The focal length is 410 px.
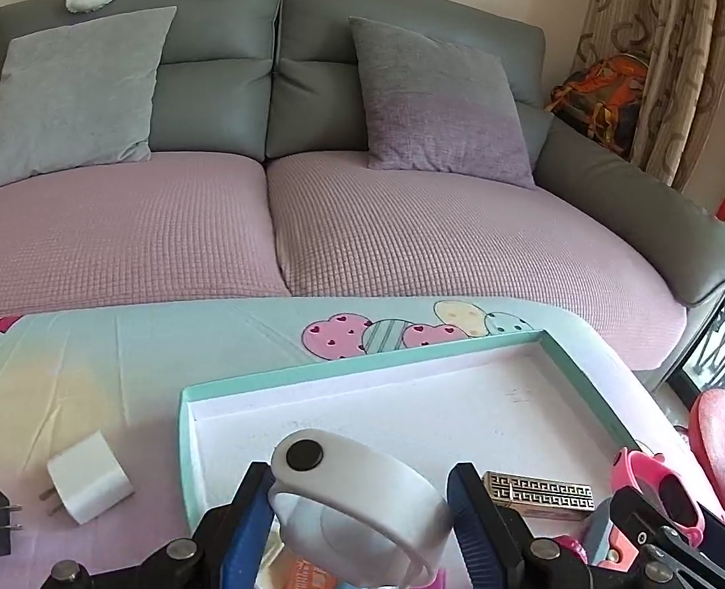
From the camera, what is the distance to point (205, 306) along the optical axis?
1.100 ft

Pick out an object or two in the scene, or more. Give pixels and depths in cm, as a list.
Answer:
- white charger (90,481): 16.4 cm
- teal-rimmed white tray (360,365): 26.7 cm
- white wristwatch (386,508): 8.6 cm
- sofa (261,231): 52.3 cm

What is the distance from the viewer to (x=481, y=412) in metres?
0.28

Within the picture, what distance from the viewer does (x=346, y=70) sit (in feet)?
2.74

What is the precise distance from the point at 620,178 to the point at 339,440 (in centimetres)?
106.0

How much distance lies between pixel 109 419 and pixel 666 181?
4.327 ft

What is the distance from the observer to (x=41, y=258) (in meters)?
0.36

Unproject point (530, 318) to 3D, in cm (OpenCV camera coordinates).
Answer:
(17.7, 2.1, 40.3)

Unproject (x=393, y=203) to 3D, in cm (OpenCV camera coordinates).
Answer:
(4.6, -13.4, 58.6)

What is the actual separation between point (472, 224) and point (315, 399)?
0.41 m

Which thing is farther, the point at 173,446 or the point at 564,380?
the point at 564,380

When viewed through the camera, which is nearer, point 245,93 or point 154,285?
point 154,285

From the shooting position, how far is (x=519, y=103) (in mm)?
1016

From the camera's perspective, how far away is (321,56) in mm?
844

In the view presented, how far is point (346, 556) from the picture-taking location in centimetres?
10.3

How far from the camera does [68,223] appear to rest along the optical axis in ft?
1.41

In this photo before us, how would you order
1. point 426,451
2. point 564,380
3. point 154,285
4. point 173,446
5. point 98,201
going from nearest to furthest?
point 173,446, point 426,451, point 564,380, point 154,285, point 98,201

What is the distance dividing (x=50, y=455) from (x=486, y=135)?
0.89m
